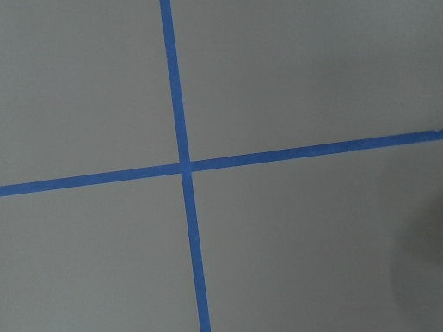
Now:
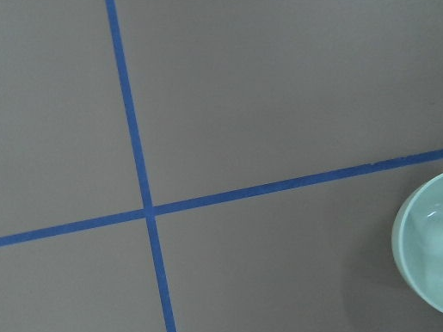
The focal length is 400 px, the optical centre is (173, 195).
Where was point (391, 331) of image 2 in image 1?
[438, 313]
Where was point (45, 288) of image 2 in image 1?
[65, 243]
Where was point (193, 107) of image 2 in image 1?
[244, 52]
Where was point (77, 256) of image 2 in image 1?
[103, 210]
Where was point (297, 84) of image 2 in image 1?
[362, 35]
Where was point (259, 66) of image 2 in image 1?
[321, 11]
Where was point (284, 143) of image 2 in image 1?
[341, 100]
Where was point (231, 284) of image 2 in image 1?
[270, 251]
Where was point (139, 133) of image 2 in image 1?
[180, 78]
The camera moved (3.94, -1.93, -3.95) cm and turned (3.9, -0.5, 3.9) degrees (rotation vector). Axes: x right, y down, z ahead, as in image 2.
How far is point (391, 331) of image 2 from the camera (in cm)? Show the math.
Same point in image 1: (438, 313)
Lens distortion: small
With the camera's turn undone = (438, 313) rotated by (-3.9, 0.5, -3.9) degrees = (457, 325)
Disparity in x = 457 - 391 = 66 px
Pixels from centre = 457 - 173 = 284 px
Depth = (focal length × move right - pixels from centre × move ahead) / disparity = (400 × 3.94 - 284 × (-3.95)) / 66 = (1576 - (-1121.8)) / 66 = 2697.8 / 66 = 40.9 cm
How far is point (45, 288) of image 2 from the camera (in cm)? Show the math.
Same point in image 1: (65, 243)
Lens distortion: small
With the camera's turn undone = (65, 243) rotated by (-3.9, 0.5, -3.9) degrees = (72, 278)
Disparity in x = 72 - 45 = 27 px
Pixels from centre = 72 - 173 = -101 px
Depth = (focal length × move right - pixels from centre × move ahead) / disparity = (400 × 3.94 - (-101) × (-3.95)) / 27 = (1576 - 398.95) / 27 = 1177.05 / 27 = 43.6 cm
